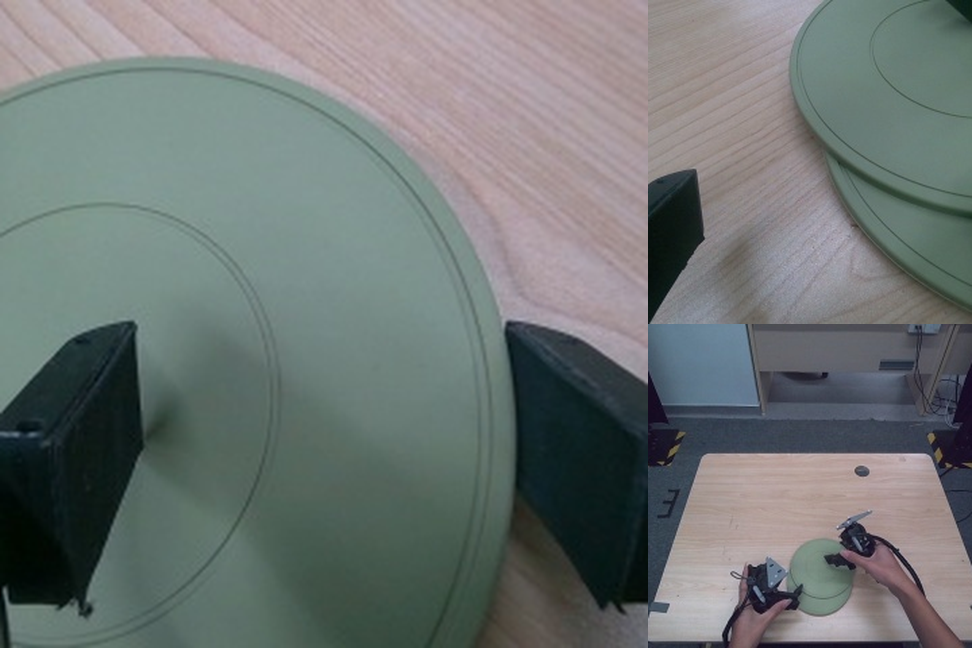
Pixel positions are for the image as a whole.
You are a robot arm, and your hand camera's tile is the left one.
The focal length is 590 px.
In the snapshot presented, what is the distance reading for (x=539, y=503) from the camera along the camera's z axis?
8.6 cm

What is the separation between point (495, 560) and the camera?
0.274 feet

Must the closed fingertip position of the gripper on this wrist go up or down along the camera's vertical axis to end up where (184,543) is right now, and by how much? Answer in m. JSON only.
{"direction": "down", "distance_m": 0.027}

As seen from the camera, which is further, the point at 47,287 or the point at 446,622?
the point at 47,287

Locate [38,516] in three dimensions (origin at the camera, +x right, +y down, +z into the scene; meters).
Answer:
(-0.032, 0.021, 0.062)

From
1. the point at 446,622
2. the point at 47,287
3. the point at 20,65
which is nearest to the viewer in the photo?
the point at 446,622

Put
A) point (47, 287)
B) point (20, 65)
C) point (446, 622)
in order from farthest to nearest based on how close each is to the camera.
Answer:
point (20, 65), point (47, 287), point (446, 622)

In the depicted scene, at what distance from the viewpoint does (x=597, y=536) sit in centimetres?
7.4

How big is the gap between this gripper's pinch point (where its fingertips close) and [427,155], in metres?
0.054

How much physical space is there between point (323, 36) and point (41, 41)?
81mm

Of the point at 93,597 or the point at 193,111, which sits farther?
the point at 193,111

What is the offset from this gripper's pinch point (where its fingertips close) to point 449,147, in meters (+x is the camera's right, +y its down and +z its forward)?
(0.029, -0.045, 0.019)

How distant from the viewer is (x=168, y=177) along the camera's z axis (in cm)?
10.6

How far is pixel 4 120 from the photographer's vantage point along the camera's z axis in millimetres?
119

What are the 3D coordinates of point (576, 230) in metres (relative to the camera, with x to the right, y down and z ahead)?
(0.050, -0.019, 0.123)

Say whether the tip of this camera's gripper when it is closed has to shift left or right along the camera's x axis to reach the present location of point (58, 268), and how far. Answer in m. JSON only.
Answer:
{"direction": "left", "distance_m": 0.048}

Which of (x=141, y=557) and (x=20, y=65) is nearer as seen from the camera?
(x=141, y=557)

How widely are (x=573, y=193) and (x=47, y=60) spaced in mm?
140

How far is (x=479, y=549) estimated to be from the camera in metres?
0.084

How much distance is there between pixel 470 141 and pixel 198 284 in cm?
7.1

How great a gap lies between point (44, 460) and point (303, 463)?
1.56 inches

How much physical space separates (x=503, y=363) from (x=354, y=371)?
0.022 m

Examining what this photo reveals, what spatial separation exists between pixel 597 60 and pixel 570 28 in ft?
0.034

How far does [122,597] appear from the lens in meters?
0.087

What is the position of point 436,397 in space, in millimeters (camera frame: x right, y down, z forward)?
(16, 11, 89)

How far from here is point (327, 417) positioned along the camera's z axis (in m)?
0.090

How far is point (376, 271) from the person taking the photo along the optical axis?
0.095 metres
